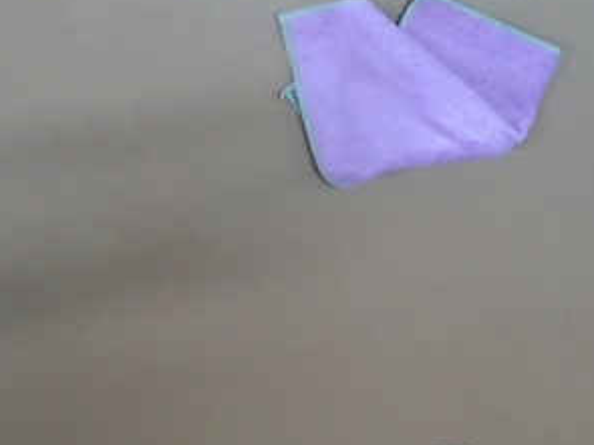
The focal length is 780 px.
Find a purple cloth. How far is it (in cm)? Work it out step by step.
Location: (439, 87)
Edge pixels: (292, 104), (557, 49)
Apparent size = √((557 - 292)² + (104 - 49)²) = 271 px
True size ≈ 19.8 cm
Depth = focal length × true size / apparent size = 780 × 19.8 / 271 = 57.0 cm
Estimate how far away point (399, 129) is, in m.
0.572
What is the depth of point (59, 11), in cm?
57.5
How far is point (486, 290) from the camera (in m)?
0.616
